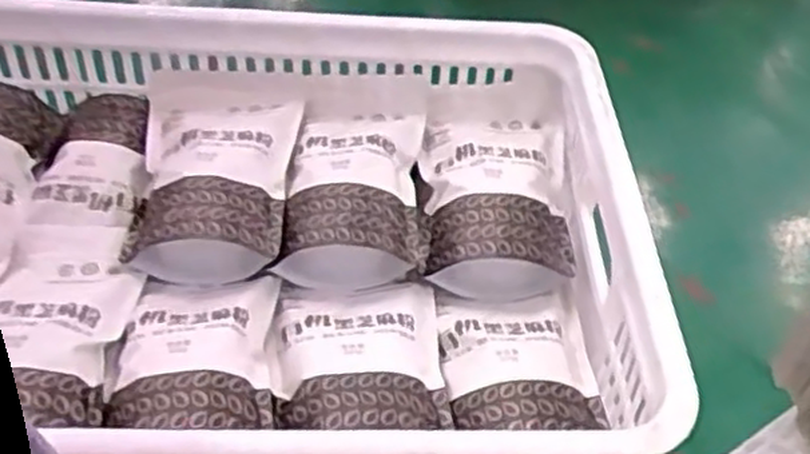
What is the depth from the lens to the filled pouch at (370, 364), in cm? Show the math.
Opposite edges: (269, 355), (439, 355)
True size across the view ≈ 11.7 cm
Size in pixels = 439 - 269 = 170 px
Focal length ≈ 860 px
Depth = focal length * true size / size in pixels = 860 * 11.7 / 170 = 59.2 cm
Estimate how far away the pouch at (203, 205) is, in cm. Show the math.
Opposite edges: (214, 109), (214, 285)
True size across the view ≈ 14.4 cm
Size in pixels = 285 - 109 = 176 px
Depth = focal length * true size / size in pixels = 860 * 14.4 / 176 = 70.4 cm
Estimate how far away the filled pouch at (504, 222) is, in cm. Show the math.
Opposite edges: (496, 121), (496, 301)
True size across the view ≈ 14.8 cm
Size in pixels = 301 - 121 = 180 px
Depth = focal length * true size / size in pixels = 860 * 14.8 / 180 = 70.7 cm
